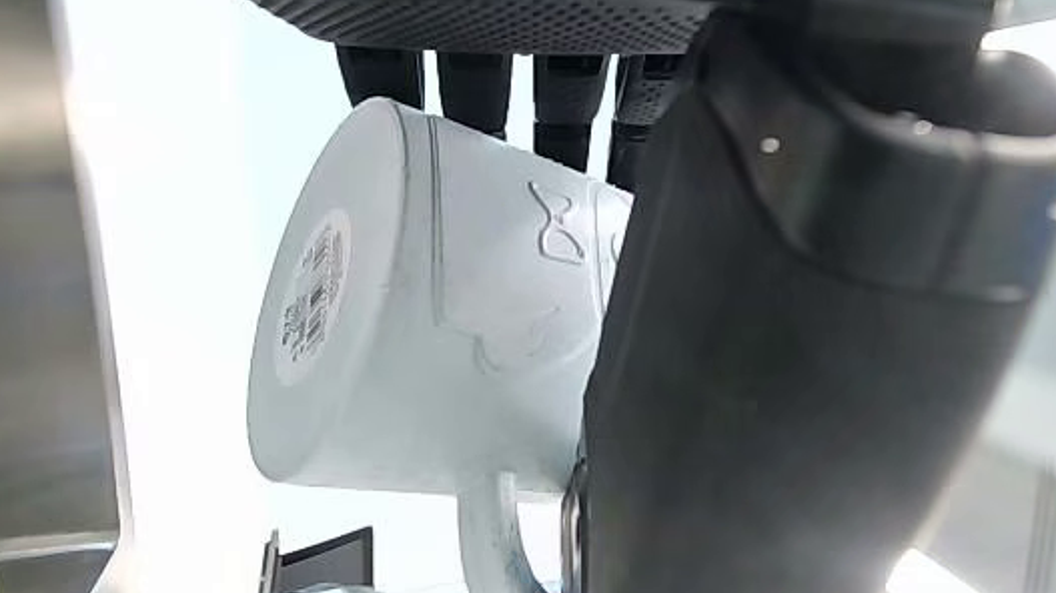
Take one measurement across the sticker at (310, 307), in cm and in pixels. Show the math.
Real span ≈ 2.9 cm
Edges: (292, 383), (333, 212)
Span in the image = √((333 - 292)² + (383 - 212)²) = 176 px
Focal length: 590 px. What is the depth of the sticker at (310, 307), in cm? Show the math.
Distance = focal length · real span / span in the image = 590 · 2.9 / 176 = 9.7 cm
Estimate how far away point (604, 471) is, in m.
0.065
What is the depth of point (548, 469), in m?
0.091
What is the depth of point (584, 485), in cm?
7.1
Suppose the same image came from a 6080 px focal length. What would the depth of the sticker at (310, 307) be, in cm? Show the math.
Distance = focal length · real span / span in the image = 6080 · 2.9 / 176 = 100.2 cm
